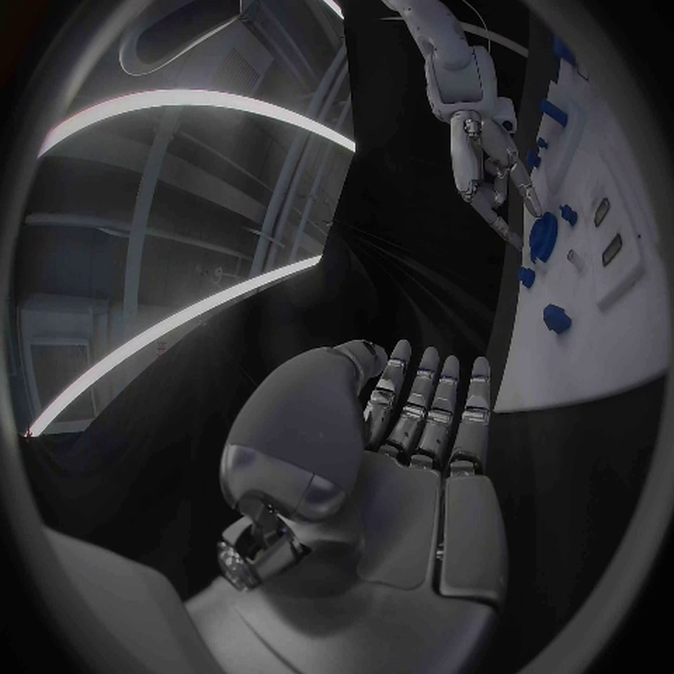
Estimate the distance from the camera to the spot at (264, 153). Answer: The spot at (264, 153) has a depth from the camera of 197 centimetres.
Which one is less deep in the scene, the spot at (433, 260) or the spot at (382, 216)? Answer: When the spot at (433, 260) and the spot at (382, 216) are compared by distance to the camera, the closer is the spot at (433, 260).
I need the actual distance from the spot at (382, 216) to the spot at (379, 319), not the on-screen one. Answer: The distance of the spot at (382, 216) from the spot at (379, 319) is about 65 centimetres.
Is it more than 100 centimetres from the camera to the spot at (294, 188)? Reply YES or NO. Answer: YES.
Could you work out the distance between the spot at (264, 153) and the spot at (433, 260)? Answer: The distance from the spot at (264, 153) to the spot at (433, 260) is 238 centimetres.
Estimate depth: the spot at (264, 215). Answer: The spot at (264, 215) is at a depth of 228 centimetres.
